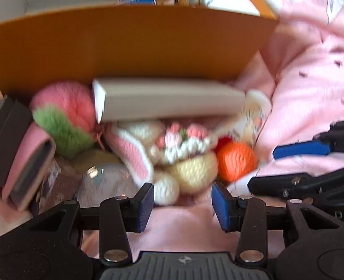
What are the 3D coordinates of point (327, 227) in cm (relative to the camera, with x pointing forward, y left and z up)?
(6.9, -5.9, -3.4)

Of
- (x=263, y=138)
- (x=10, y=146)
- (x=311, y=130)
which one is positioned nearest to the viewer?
(x=10, y=146)

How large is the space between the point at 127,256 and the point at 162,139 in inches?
6.11

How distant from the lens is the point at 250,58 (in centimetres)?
27.4

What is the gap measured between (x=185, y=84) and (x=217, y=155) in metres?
0.082

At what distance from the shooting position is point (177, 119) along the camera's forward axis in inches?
9.41

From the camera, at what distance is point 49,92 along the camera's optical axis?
0.191m

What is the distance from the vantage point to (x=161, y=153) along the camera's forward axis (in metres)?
0.204

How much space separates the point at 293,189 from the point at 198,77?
0.604 ft

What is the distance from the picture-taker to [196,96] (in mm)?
222

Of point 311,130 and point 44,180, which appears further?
point 311,130

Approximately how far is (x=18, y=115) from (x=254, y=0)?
29.4 cm

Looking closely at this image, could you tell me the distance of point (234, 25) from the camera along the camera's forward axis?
0.683 ft

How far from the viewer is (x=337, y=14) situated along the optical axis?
26.1cm

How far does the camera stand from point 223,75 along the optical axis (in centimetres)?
29.2

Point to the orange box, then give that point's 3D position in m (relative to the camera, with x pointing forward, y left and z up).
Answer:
(121, 49), at (0.196, 0.046, 0.081)

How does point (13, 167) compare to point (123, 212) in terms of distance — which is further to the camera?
point (13, 167)

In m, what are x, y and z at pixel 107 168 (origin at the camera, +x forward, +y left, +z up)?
(0.208, 0.060, -0.026)
